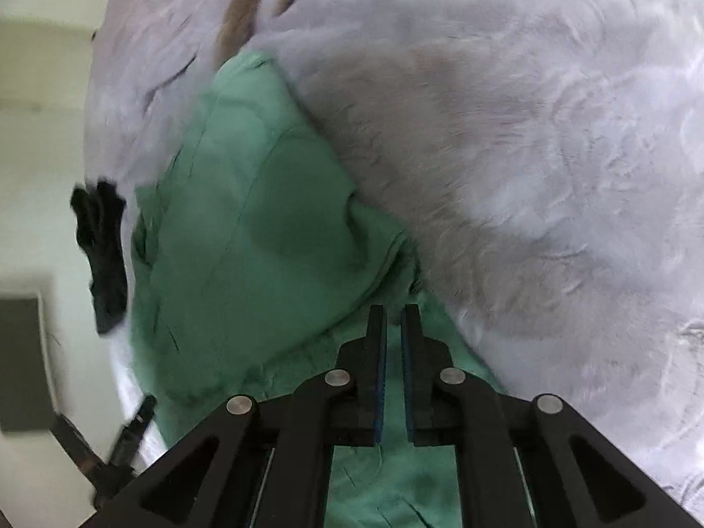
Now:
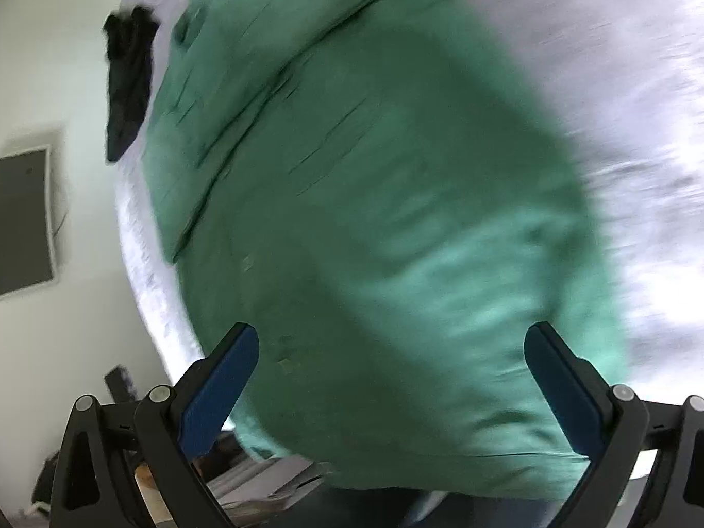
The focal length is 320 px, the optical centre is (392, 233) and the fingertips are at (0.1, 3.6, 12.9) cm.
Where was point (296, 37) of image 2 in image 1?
[255, 345]
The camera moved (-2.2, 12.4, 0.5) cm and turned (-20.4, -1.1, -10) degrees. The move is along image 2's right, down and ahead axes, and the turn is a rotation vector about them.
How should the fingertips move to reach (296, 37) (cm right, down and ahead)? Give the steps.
In image 1: (255, 345)
Lens distortion: too large to triangulate
Estimated depth ≈ 19.2 cm
Right of the camera ≈ -7.0 cm
Down from the camera ≈ -14.2 cm
From the fingertips = (right, down, depth) - fingertips = (-7.0, -14.2, 19.2) - (0.1, 3.6, 12.9) = (-7.1, -17.8, 6.3) cm
Between the fingers? no
